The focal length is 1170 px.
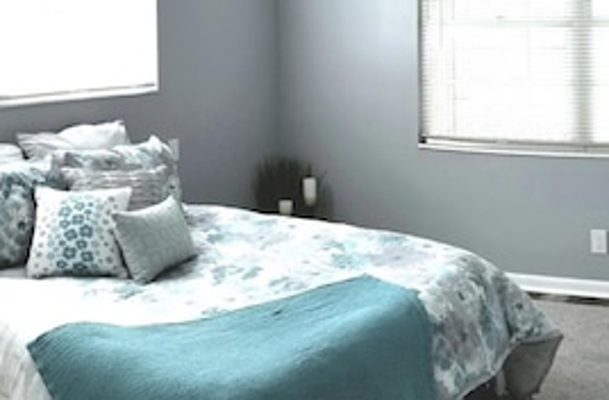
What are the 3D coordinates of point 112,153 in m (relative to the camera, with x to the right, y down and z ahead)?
(-0.76, -0.18, 4.61)

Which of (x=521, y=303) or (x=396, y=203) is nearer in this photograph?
(x=521, y=303)

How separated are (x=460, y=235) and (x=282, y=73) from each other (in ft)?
4.45

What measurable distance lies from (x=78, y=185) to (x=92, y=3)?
1.32 metres

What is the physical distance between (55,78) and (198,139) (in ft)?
3.11

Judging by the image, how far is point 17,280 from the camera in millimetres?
3951

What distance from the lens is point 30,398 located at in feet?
10.5

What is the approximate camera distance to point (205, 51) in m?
5.93

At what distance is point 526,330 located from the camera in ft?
13.0

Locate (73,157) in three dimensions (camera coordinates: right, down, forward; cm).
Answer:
(-90, -16, 451)

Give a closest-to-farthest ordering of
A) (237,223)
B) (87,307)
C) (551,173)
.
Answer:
(87,307), (237,223), (551,173)

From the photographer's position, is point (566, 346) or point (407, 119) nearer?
point (566, 346)

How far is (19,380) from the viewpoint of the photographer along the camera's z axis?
129 inches

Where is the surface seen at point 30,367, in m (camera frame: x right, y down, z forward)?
(-0.76, 0.47, 3.23)

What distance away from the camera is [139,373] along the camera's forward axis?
2.88 metres

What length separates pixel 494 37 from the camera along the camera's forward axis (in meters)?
5.77

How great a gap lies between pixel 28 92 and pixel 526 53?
2.38 metres

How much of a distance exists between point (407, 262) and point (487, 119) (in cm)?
214

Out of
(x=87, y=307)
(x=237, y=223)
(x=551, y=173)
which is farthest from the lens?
(x=551, y=173)

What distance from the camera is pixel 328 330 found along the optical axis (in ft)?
10.3

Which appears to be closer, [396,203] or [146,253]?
[146,253]

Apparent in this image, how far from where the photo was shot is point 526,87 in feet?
18.8

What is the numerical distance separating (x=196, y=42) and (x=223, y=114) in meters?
0.43
